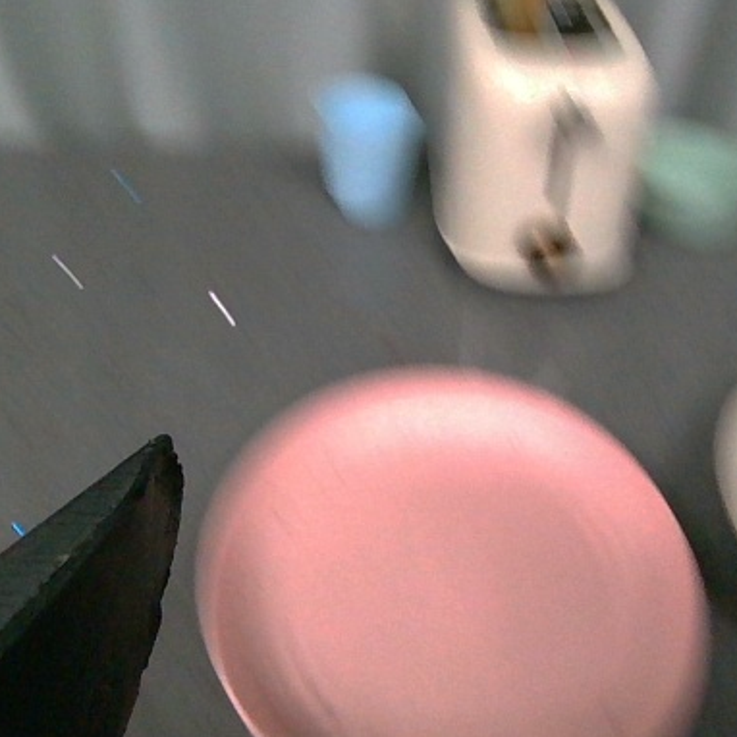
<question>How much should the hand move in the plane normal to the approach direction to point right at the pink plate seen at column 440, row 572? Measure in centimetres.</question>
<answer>The alignment correction needed for the pink plate seen at column 440, row 572 in the tool frame is 0.1 centimetres left and 22.8 centimetres down.</answer>
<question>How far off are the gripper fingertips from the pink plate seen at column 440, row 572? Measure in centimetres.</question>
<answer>The gap between the jaw tips and the pink plate seen at column 440, row 572 is about 29.0 centimetres.</answer>
